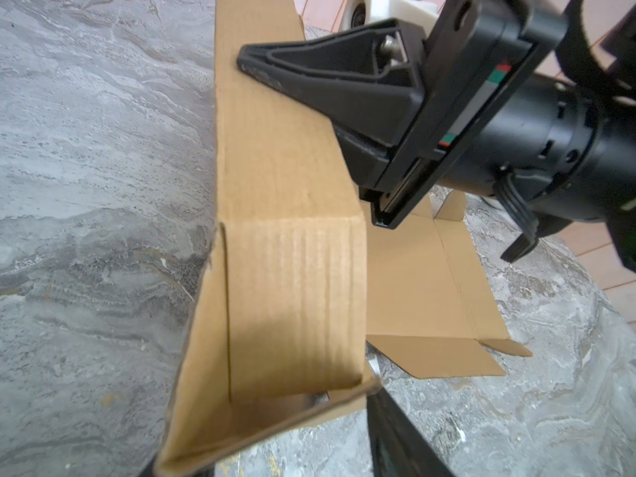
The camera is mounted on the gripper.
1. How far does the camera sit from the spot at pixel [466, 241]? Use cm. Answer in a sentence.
The spot at pixel [466, 241] is at a depth of 38.2 cm.
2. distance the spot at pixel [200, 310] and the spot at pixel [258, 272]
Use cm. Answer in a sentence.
The actual distance between the spot at pixel [200, 310] and the spot at pixel [258, 272] is close to 1.8 cm.
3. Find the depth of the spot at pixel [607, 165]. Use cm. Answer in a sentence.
The scene depth at the spot at pixel [607, 165] is 13.5 cm.
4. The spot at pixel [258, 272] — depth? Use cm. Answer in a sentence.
Looking through the camera, the spot at pixel [258, 272] is about 7.7 cm away.
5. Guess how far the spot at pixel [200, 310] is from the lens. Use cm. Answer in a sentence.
From where the picture was taken, the spot at pixel [200, 310] is about 6.8 cm away.
